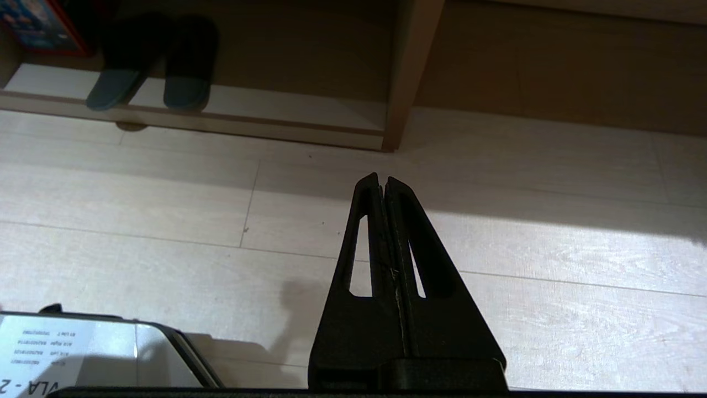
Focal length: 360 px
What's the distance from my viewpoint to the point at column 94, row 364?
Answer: The distance from the camera to the point at column 94, row 364 is 38.1cm.
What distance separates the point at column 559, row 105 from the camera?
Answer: The distance between the lens and the point at column 559, row 105 is 85.7cm.
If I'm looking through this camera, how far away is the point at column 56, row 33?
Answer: The distance between the lens and the point at column 56, row 33 is 71.1cm.
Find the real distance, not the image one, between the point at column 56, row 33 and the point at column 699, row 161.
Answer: The Euclidean distance from the point at column 56, row 33 to the point at column 699, row 161 measures 143.1cm.
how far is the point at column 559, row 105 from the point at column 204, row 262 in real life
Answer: The Euclidean distance from the point at column 204, row 262 to the point at column 559, row 105 measures 88.0cm.
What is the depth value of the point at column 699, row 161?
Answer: From the viewpoint of this photo, the point at column 699, row 161 is 81.4cm away.
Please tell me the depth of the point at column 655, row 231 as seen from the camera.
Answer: The estimated depth of the point at column 655, row 231 from the camera is 74.4cm.
